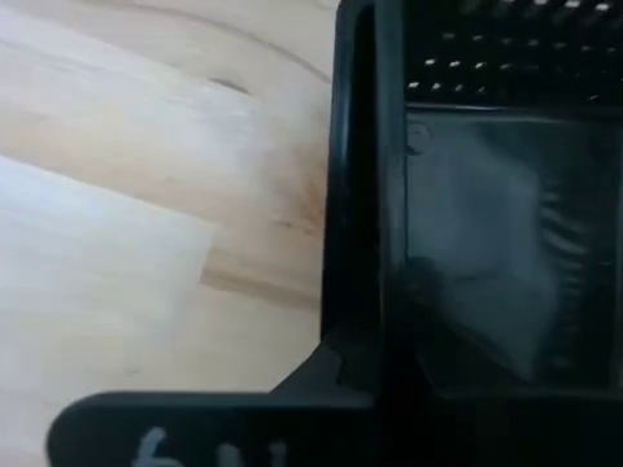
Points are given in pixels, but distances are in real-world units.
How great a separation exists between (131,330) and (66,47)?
0.094 metres

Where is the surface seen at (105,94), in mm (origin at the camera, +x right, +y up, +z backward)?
(-67, 46, -139)

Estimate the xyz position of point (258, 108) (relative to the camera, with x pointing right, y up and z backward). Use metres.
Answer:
(-0.018, 0.043, -0.145)

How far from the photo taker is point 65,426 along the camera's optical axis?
0.119ft

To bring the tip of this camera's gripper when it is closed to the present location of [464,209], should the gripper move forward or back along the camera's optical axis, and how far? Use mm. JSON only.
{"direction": "forward", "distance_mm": 34}

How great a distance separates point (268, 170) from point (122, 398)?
11.5 cm

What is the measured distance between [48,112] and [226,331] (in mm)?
92

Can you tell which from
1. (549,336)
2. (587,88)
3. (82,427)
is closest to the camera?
(82,427)

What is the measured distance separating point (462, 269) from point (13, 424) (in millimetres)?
158

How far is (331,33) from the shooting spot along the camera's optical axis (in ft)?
0.480

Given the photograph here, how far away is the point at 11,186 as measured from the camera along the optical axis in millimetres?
137

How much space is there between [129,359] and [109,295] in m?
0.023

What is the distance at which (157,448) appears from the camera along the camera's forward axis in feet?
0.119

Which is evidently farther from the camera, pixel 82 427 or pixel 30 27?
pixel 30 27

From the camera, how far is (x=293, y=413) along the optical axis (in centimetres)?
3.4

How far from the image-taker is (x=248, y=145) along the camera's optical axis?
0.145m

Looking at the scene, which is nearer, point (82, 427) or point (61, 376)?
point (82, 427)

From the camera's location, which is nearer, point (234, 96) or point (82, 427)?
point (82, 427)

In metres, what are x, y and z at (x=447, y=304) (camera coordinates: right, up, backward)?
(0.047, -0.024, -0.142)

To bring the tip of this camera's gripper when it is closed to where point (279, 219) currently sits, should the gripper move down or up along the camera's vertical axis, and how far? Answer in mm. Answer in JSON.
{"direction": "up", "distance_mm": 24}

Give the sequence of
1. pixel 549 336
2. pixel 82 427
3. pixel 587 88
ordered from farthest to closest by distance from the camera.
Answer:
pixel 549 336 → pixel 587 88 → pixel 82 427

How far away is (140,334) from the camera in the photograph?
0.143 m

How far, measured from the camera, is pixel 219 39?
0.142m

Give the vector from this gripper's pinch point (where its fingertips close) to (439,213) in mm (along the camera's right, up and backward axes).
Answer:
(27, 26, -32)

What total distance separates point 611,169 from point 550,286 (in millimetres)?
48

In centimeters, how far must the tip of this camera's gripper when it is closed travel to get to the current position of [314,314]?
4.5

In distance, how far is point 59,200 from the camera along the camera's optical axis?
0.139 metres
